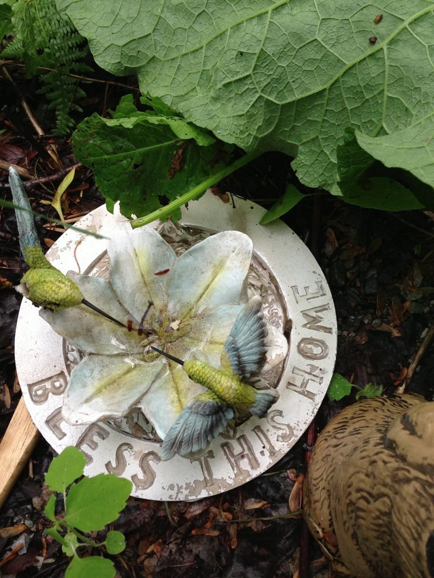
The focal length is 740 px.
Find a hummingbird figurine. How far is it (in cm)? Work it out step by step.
Location: (223, 386)
Edges: (169, 459), (260, 298)
Span in the image = sqrt((260 - 169)**2 + (459 - 298)**2) = 185 px
Actual span ~ 13.1 cm
Distance = focal length * actual span / span in the image = 740 * 13.1 / 185 = 52.4 cm
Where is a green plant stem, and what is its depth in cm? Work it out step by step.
Location: (194, 191)
Edges: (132, 227), (258, 152)
Span in the image = sqrt((258 - 132)**2 + (227 - 152)**2) = 147 px
Actual span ~ 12.3 cm
Distance = focal length * actual span / span in the image = 740 * 12.3 / 147 = 61.9 cm
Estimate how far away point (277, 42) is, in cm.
57.0
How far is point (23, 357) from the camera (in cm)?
63.8
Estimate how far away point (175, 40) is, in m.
0.586
